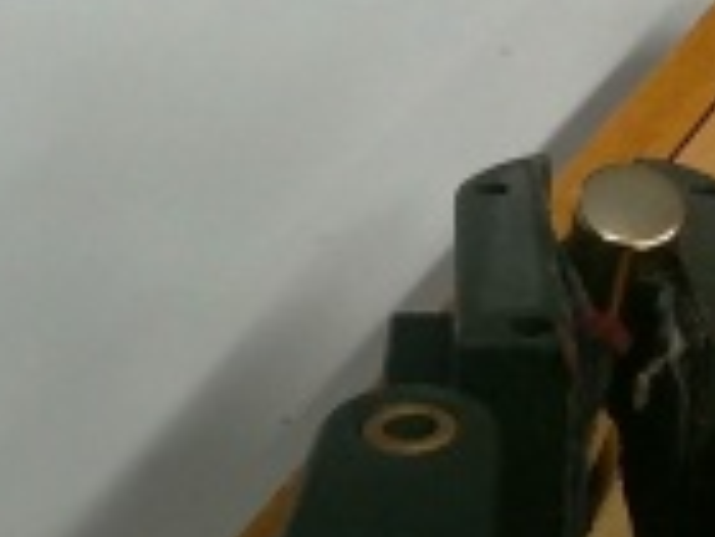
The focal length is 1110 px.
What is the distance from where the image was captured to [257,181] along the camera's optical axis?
0.481ft

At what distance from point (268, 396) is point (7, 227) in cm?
3.8

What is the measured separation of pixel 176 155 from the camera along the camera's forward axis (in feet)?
0.48

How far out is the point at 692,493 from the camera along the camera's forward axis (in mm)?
76

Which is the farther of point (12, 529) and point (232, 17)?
point (232, 17)

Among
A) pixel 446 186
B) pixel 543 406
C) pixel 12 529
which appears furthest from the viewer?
pixel 446 186

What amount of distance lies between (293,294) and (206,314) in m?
0.01

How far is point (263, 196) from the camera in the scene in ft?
0.48

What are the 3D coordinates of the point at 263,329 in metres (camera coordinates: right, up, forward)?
(-0.011, -0.007, 0.137)

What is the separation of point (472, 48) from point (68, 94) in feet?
0.19

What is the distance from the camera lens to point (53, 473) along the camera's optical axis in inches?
4.94

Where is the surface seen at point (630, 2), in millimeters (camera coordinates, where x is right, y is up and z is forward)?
(44, 42, 171)

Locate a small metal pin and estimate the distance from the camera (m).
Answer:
(630,207), 0.088 m

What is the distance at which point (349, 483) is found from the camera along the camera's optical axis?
6.6cm

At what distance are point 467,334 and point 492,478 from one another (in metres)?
0.01

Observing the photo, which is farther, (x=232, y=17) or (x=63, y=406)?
(x=232, y=17)

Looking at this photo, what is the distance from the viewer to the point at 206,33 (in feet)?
0.52

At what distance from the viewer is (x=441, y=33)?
16.3 centimetres
